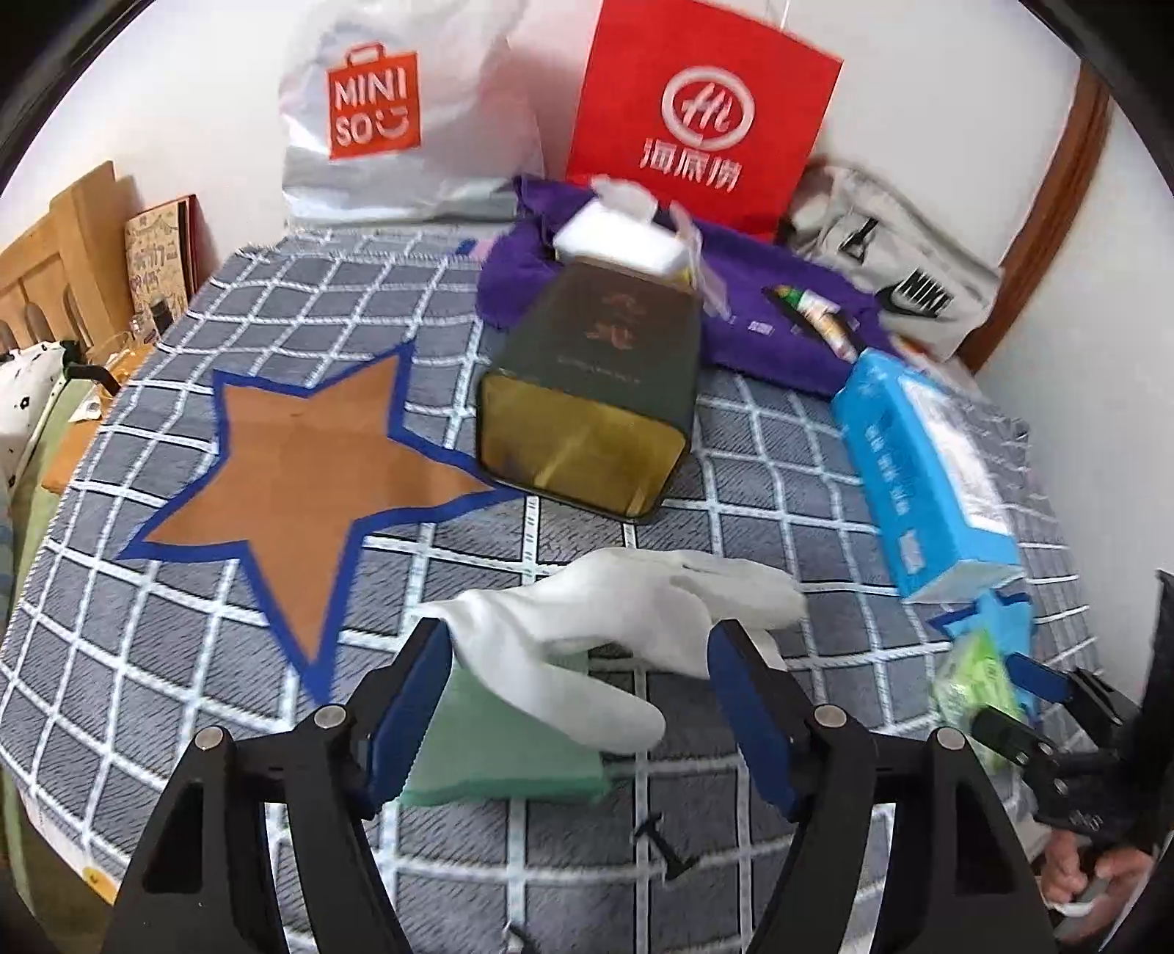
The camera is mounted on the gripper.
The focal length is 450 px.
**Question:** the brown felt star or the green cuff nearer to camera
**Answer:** the green cuff

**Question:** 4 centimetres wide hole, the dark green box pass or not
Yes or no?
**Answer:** no

